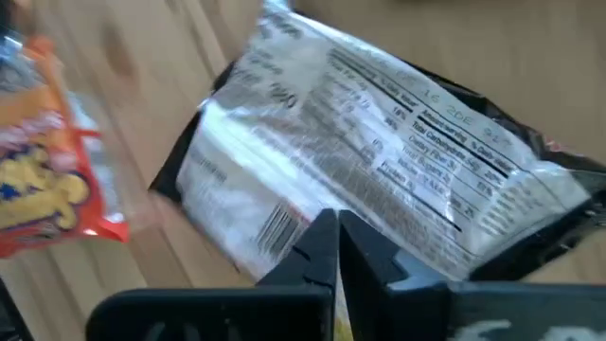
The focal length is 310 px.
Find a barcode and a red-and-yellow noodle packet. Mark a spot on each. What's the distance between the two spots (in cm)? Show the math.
Barcode: at (278, 236), depth: about 12.5 cm
Red-and-yellow noodle packet: at (60, 205), depth: about 17.4 cm
Difference across the image: about 13.1 cm
Depth difference = 17.4 - 12.5 = 4.9 cm
Straight-line distance = sqrt(difference across the image^2 + depth difference^2) = sqrt(13.1^2 + 4.9^2) = 14.0 cm
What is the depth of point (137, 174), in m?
0.191
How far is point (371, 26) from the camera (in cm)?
12.4
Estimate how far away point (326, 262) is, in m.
0.068
